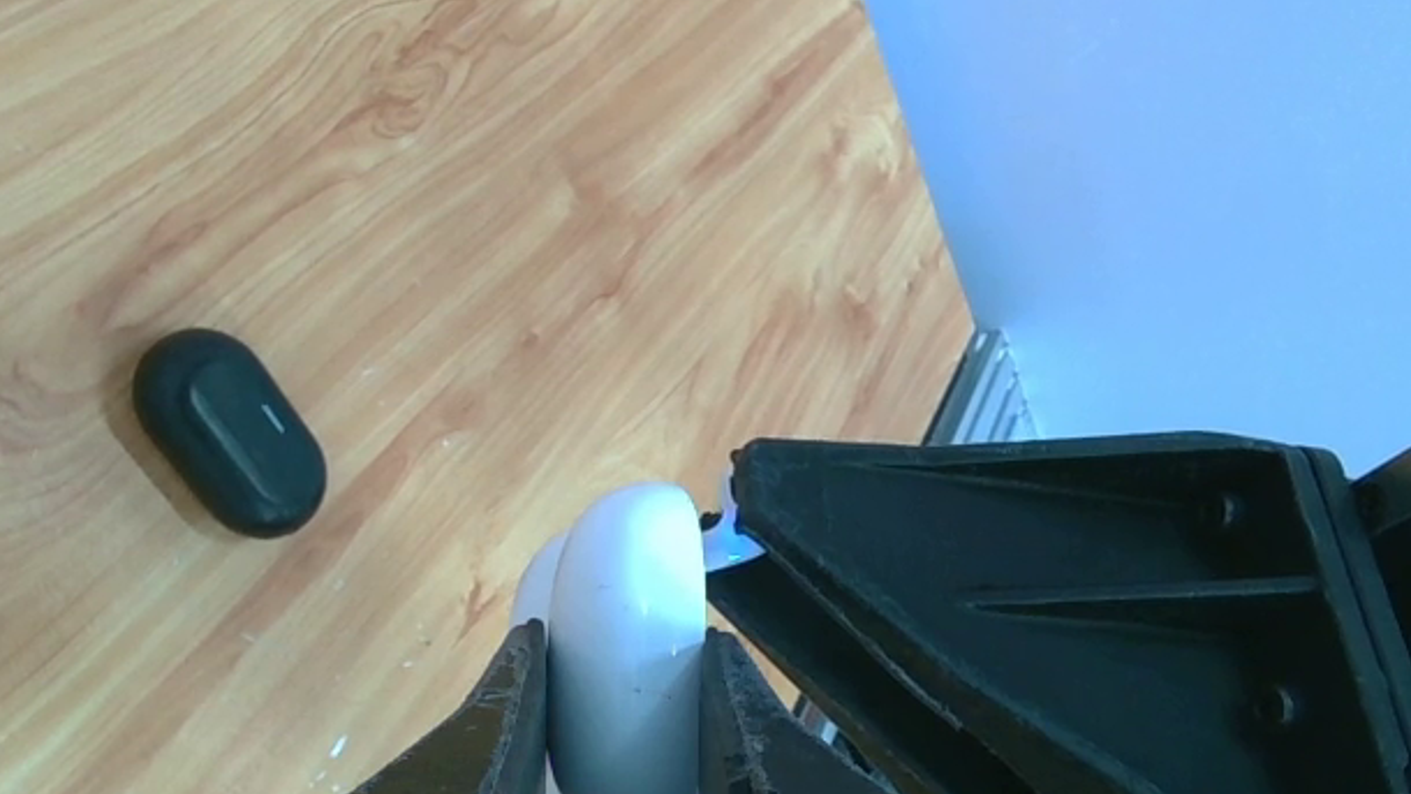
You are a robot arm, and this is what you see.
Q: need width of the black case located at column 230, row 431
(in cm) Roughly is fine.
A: 4
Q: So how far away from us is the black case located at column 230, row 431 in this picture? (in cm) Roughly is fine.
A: 29
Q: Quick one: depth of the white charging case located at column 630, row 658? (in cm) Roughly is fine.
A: 13
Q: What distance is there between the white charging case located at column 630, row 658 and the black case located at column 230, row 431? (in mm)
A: 198
